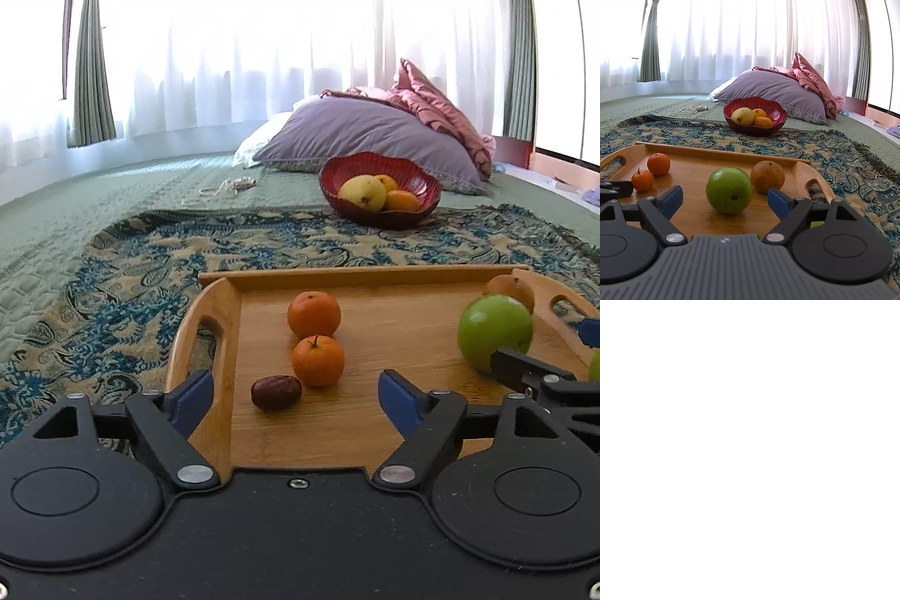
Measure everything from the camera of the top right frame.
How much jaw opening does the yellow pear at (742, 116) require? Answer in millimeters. 69 mm.
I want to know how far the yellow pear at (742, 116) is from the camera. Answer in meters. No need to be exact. 0.52 m.
